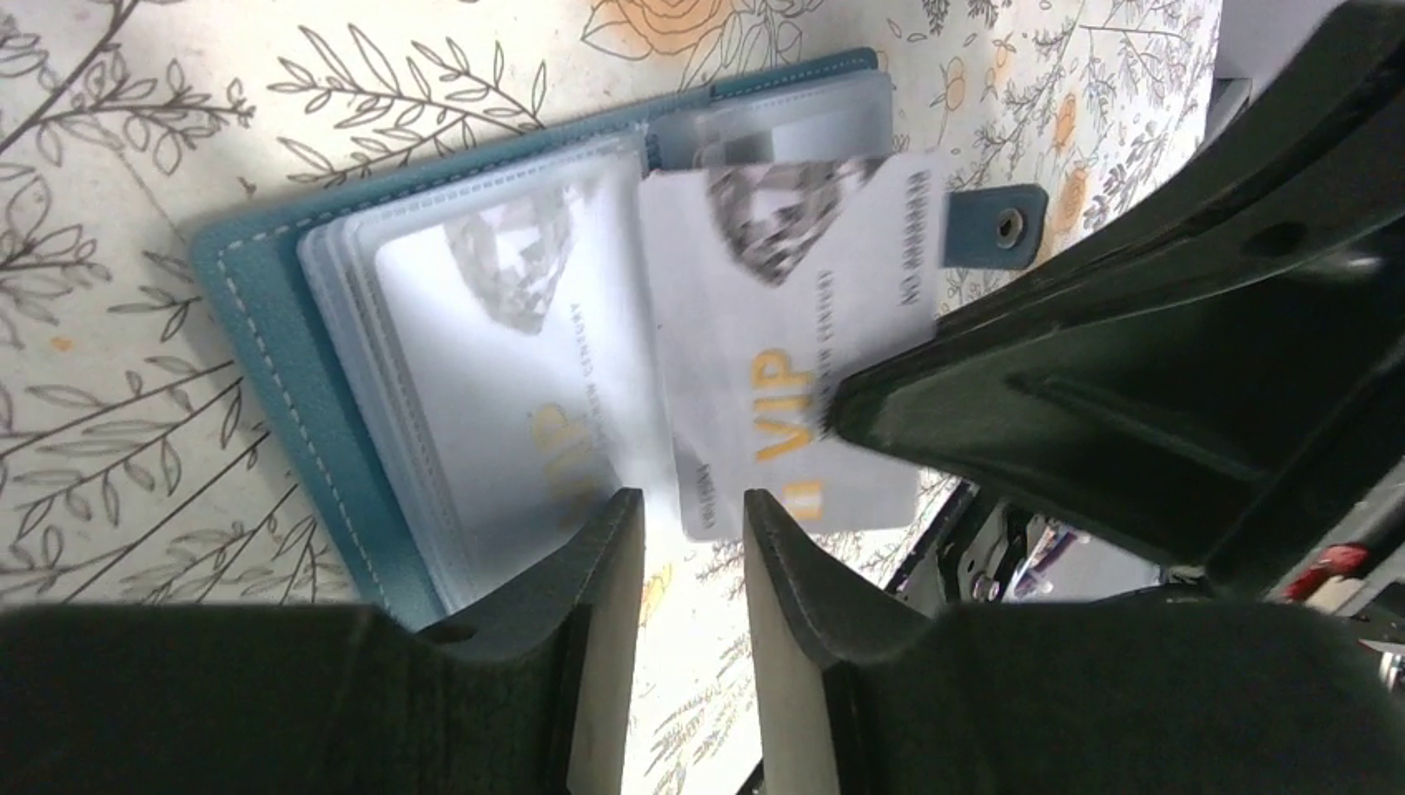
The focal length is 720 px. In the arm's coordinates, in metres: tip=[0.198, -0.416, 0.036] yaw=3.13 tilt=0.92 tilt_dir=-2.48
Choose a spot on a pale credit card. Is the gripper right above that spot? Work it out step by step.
Pale credit card: pixel (792, 247)
Spot straight below the gripper: (674, 484)
Offset right in the picture ≈ 0.010 m
Offset up in the picture ≈ 0.051 m
Picture right, in the arm's axes = (cos(yaw), sin(yaw)) = (cos(3.13), sin(3.13)) = (-1.000, 0.012)
Picture up, in the arm's axes = (-sin(yaw), cos(yaw)) = (-0.012, -1.000)
Move = offset right × picture right + offset up × picture up = 0.010 × (-1.000, 0.012) + 0.051 × (-0.012, -1.000) = (-0.011, -0.051) m
New position = tip + move = (0.198, -0.416) + (-0.011, -0.051) = (0.187, -0.467) m
Length of the move = √((-0.011)² + (-0.051)²) = 0.052 m
Lined up (within 0.02 m)? 0.052 ≥ 0.02, so no
